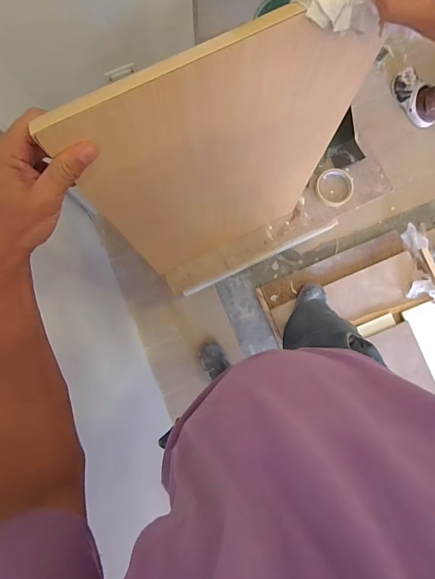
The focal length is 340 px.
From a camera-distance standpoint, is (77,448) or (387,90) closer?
(77,448)

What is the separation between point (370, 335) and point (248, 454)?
4.272 feet

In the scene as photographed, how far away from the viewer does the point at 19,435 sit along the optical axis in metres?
0.300

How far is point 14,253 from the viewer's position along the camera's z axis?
29.0 centimetres

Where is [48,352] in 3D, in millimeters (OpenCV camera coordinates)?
(-167, 62, 334)

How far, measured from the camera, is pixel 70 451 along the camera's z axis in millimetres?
340

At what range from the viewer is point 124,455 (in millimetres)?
789

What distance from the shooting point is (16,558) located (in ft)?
0.862

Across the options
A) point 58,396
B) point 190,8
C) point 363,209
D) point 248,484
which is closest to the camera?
point 248,484

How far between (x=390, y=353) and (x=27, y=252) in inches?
55.29

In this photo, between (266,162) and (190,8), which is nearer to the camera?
(266,162)

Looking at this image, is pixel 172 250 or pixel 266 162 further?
pixel 172 250

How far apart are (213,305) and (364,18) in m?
1.189

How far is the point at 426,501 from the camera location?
0.586 ft

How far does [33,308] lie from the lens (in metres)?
0.324

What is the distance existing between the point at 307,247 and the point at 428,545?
1.395 meters

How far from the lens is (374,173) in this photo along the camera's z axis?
87.6 centimetres

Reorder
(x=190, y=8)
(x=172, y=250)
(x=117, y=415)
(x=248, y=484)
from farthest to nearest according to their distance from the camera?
1. (x=190, y=8)
2. (x=117, y=415)
3. (x=172, y=250)
4. (x=248, y=484)

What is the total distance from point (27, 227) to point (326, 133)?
44.3 cm

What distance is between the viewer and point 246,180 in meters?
0.557

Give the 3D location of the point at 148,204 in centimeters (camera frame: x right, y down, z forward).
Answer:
(-9.6, -11.8, 47.2)

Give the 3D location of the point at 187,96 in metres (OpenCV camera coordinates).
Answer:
(-0.027, -0.172, 0.302)

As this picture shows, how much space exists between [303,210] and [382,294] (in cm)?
74.6
